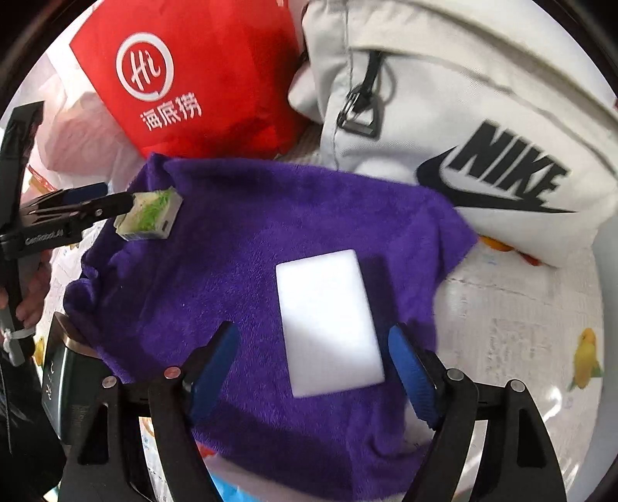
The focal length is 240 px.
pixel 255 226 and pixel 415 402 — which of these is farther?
pixel 255 226

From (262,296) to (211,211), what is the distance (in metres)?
0.107

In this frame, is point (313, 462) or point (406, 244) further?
point (406, 244)

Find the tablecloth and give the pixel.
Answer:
(521, 340)

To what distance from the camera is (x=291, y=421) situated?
12.9cm

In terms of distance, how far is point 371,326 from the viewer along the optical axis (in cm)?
12.4

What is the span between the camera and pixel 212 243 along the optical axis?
0.199m

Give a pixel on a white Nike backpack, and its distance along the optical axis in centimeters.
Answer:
[482, 128], 10.0 centimeters

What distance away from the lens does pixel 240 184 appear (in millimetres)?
210

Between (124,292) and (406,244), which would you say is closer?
(406,244)

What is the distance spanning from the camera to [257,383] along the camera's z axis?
0.143m

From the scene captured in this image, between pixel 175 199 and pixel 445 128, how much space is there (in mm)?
251

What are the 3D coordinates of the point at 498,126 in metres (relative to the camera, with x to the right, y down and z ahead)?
(0.112, -0.083, 0.094)

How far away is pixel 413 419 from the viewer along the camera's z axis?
12.1cm

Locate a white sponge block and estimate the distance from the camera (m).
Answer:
(328, 320), 0.127 m

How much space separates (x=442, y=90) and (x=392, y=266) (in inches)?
4.83

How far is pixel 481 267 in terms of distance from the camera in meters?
0.160

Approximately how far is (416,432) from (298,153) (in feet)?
0.922

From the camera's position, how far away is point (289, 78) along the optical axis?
0.184 meters

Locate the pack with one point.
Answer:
(151, 214)

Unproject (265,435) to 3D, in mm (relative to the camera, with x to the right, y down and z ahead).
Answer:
(-31, 112, 122)
